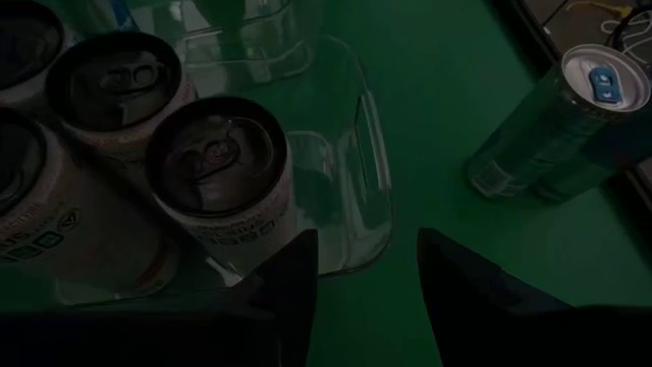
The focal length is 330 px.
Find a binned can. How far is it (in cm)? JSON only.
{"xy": [218, 149], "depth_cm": 13.1}
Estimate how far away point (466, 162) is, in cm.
32.2
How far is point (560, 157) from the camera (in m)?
0.234
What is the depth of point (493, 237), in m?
0.291
